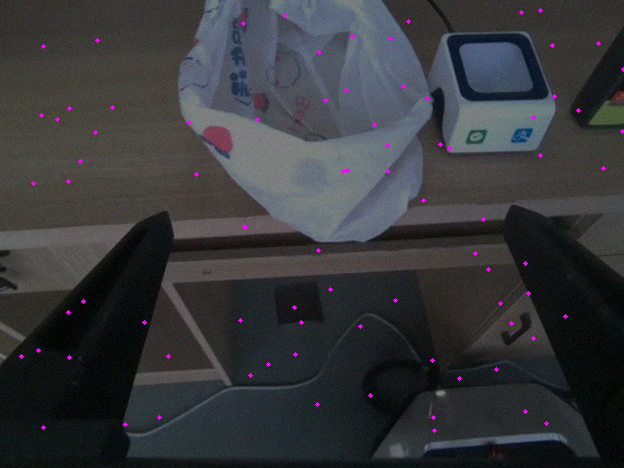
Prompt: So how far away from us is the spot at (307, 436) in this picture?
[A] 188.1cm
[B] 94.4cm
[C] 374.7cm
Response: [B]

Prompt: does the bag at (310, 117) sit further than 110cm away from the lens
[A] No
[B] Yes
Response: [A]

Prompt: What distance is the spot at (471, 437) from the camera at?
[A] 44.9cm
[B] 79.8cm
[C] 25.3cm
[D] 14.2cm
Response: [B]

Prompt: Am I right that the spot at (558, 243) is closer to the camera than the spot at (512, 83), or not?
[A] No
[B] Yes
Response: [B]

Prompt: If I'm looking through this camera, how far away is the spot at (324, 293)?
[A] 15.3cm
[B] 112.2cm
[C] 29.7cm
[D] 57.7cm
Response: [B]

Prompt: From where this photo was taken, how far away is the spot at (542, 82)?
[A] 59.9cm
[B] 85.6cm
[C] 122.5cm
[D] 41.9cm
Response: [D]

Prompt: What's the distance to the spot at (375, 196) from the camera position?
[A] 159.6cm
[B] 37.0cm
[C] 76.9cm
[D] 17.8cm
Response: [B]

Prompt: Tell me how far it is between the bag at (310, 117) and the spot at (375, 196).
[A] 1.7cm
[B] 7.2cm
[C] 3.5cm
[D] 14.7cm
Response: [D]

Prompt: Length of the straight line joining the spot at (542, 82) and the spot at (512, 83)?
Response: 2.9cm

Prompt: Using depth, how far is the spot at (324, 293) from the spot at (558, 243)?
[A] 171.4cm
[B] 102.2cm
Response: [B]

